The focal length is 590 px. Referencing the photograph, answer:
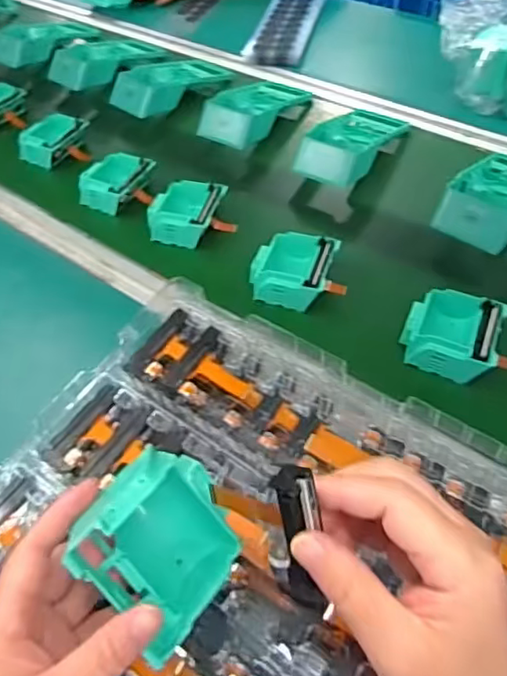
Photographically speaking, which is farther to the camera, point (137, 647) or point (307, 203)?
point (307, 203)

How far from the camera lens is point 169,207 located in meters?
0.68

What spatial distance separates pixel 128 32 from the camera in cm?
105.3

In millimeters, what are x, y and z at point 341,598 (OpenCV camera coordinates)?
(35, 101, 258)

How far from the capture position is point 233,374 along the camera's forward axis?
47.8 cm

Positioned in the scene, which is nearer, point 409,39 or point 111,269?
point 111,269

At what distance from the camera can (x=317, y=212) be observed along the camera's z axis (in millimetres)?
710

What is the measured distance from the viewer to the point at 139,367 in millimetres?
465

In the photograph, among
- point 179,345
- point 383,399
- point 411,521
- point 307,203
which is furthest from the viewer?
point 307,203

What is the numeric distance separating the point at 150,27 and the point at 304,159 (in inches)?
23.40

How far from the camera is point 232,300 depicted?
70.0 centimetres

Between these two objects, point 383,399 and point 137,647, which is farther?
point 383,399

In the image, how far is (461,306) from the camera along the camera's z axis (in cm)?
55.9

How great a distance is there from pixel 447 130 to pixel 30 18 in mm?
911

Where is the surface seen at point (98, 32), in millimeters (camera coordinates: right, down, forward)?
(-298, -590, 1050)

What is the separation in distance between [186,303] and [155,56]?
0.68 metres

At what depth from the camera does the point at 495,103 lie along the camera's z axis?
79.7cm

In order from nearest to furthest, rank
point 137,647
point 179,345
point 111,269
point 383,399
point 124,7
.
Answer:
point 137,647 → point 383,399 → point 179,345 → point 111,269 → point 124,7

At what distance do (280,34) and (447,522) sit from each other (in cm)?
92.5

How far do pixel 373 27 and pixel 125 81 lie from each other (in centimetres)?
63.4

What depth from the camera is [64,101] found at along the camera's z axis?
0.90 m

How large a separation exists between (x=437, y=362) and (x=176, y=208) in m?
0.34

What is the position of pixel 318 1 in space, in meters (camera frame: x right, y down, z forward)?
(0.125, -0.650, 1.042)
